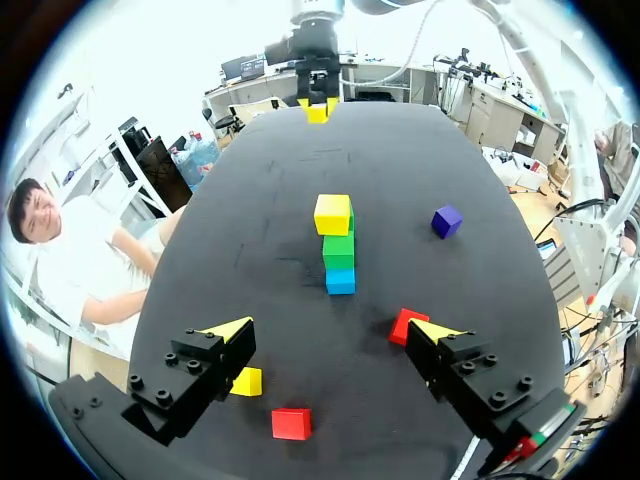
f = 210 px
If the purple cube near x=447, y=219 were pushed sideways until it fit snugly against the red cube near x=290, y=422, which way would it travel in the photo, left or right? Format: JSON -> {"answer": "left"}
To correct an aim that landed on the red cube near x=290, y=422 when the purple cube near x=447, y=219 was the target, which way in the image should it move, right or left? Format: JSON -> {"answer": "right"}
In a camera frame with z pointing forward, is the z-offset from the blue cube near x=341, y=280 to the red cube near x=290, y=422 positive or negative? Format: JSON -> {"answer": "negative"}
If objects were handed over in order from the top of the image to the bottom, which of the yellow cube near x=332, y=214 or the red cube near x=290, y=422 would be handed over first? Format: JSON -> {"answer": "the yellow cube"}
